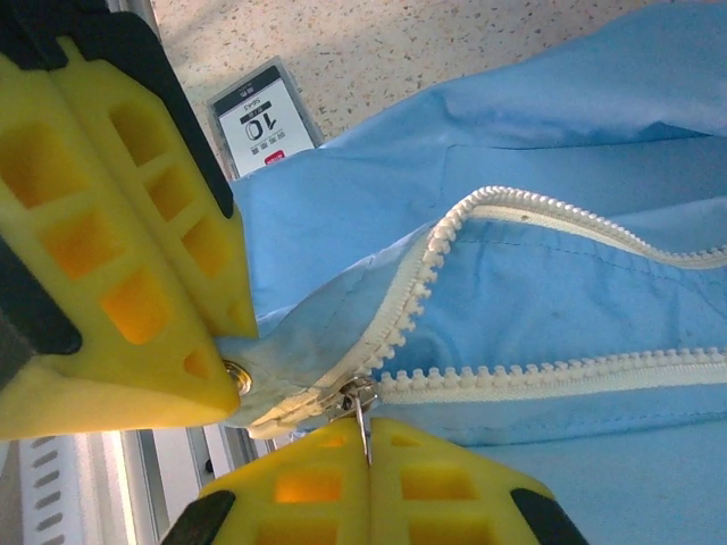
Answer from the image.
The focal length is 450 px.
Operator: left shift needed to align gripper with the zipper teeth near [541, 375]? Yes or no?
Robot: no
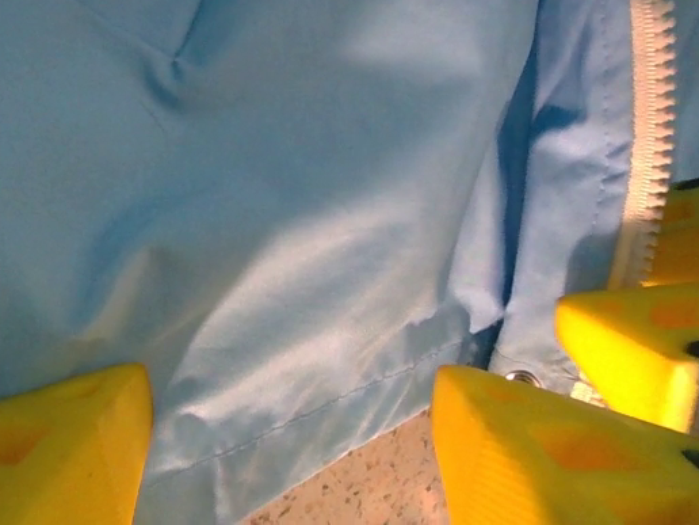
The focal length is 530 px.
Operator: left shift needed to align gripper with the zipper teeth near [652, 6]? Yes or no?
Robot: no
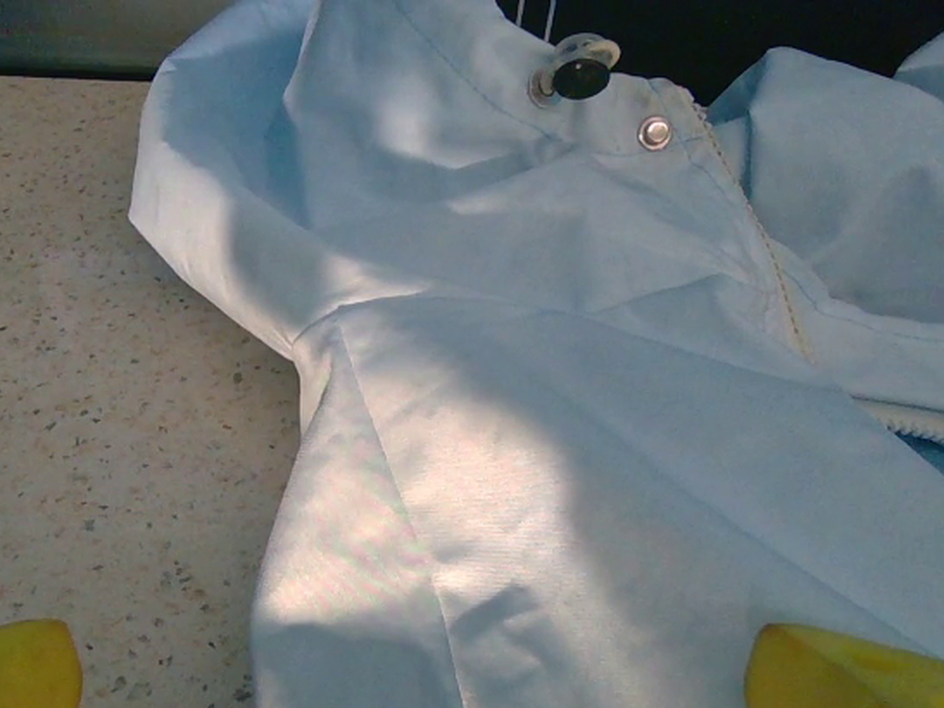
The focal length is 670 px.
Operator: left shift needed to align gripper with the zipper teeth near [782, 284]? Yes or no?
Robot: no
